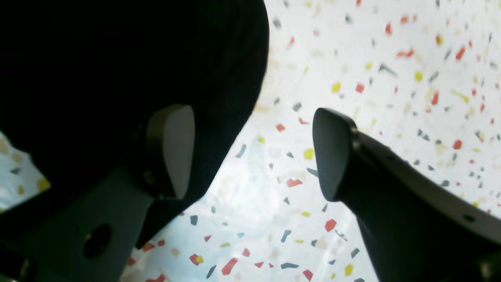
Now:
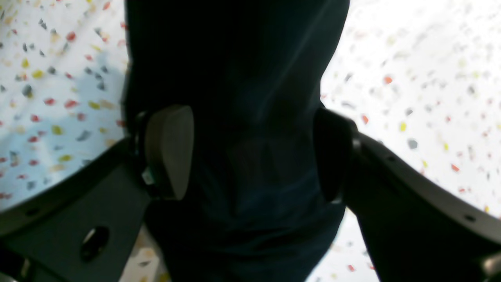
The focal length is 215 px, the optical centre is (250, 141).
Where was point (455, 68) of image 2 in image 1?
out of view
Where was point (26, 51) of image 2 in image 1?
out of view
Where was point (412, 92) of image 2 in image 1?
out of view
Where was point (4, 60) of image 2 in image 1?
out of view
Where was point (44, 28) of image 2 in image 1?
out of view
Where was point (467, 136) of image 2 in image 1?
out of view
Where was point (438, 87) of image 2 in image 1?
out of view
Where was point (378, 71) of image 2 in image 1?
out of view
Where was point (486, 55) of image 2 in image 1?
out of view
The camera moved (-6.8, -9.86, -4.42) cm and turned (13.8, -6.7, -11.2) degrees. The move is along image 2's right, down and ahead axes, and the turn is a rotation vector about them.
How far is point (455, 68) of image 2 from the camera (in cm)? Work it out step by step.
Match in image 1: out of view, so can't triangulate
Depth by eye ≈ 27.1 cm
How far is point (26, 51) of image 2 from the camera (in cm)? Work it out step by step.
Match in image 1: out of view, so can't triangulate
Depth by eye ≈ 24.7 cm
